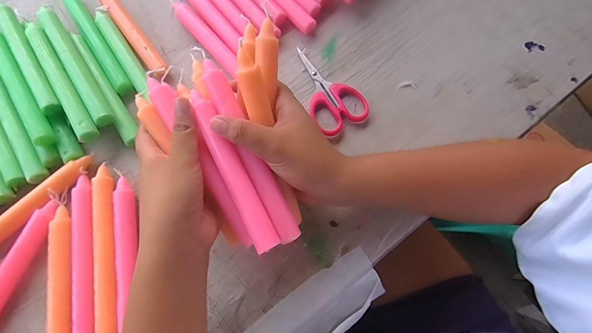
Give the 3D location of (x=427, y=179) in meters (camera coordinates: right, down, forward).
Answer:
(0.115, 0.011, 0.270)

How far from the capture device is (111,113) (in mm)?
316

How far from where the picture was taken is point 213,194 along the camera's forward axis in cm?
25.7

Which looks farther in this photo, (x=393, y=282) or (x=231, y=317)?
(x=393, y=282)

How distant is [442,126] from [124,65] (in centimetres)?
36.2

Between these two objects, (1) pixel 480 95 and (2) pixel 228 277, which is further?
(1) pixel 480 95

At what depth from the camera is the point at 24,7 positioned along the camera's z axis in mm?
386

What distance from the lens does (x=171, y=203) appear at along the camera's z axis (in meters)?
0.221

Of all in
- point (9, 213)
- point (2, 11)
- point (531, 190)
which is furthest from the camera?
point (2, 11)

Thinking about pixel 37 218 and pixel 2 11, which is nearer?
pixel 37 218

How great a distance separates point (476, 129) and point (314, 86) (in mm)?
181

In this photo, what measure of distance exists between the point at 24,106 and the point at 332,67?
0.334m

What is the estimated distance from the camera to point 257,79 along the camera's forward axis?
0.238 meters

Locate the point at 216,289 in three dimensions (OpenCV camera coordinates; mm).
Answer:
(-76, 117, 293)

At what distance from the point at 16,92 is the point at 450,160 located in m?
0.443

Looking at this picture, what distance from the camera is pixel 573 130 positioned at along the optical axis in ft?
3.841

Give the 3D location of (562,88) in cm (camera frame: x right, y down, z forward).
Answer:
(30.1, -8.9, 35.2)

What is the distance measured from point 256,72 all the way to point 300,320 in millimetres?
233

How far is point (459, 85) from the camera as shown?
34.8 cm

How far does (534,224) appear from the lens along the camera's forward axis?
0.264 m

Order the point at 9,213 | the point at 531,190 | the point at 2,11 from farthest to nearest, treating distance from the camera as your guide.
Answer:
the point at 2,11 > the point at 9,213 > the point at 531,190

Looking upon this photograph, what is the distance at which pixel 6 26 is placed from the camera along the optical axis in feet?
1.123

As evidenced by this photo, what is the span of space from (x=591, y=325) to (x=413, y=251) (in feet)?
0.765
